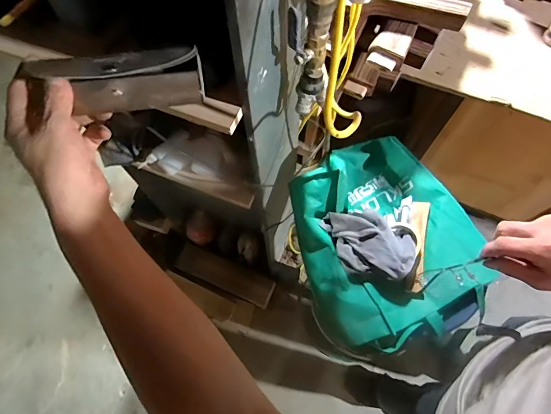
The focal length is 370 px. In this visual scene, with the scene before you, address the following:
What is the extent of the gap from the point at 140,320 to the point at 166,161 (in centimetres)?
44.9

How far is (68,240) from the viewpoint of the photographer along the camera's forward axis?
1.029 ft

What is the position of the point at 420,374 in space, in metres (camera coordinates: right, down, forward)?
(0.565, 0.652, 1.423)

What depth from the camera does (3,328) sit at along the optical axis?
4.891ft

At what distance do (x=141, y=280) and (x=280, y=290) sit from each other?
1176 mm

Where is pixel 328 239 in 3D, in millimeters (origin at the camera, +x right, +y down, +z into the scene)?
(104, 63, 718)

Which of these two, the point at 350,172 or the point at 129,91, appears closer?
the point at 129,91

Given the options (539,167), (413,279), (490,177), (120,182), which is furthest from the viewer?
(120,182)

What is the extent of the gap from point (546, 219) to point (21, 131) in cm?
55.8

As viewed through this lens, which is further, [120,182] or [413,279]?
[120,182]

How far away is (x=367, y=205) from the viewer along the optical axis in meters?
0.780

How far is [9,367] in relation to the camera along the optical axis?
1.413 m

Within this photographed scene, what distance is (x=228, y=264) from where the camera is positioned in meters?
1.420

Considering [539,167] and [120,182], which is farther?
[120,182]

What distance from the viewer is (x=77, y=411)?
53.42 inches

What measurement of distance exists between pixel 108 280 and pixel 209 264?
115.2cm

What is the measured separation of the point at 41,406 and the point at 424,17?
169.7cm

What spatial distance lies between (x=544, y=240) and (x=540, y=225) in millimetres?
25

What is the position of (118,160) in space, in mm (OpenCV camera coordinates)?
(-314, -93, 733)

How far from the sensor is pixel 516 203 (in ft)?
4.437

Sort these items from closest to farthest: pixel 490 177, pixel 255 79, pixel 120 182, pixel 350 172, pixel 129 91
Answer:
1. pixel 129 91
2. pixel 255 79
3. pixel 350 172
4. pixel 490 177
5. pixel 120 182

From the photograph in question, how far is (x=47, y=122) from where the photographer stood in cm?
31.2

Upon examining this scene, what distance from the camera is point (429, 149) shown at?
1344mm
